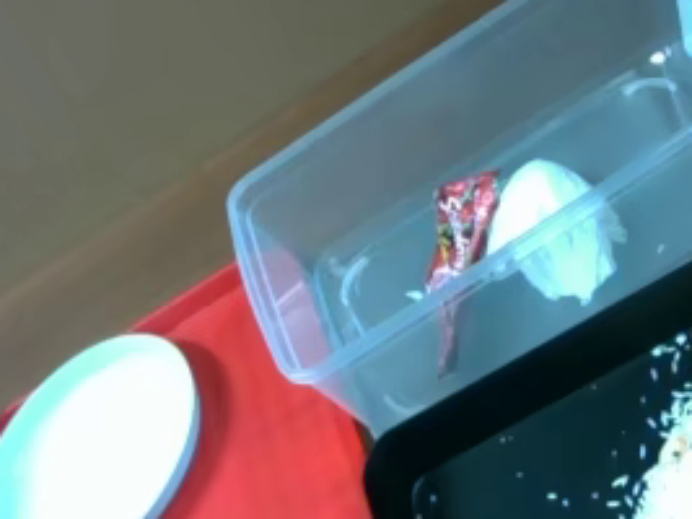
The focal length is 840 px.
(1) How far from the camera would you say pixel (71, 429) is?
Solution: ~65.1 cm
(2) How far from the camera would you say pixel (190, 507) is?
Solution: ~54.7 cm
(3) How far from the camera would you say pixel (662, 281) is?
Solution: ~42.7 cm
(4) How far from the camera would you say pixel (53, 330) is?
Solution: ~75.0 cm
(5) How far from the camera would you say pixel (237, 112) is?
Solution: ~78.2 cm
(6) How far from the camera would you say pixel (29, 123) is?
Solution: ~74.4 cm
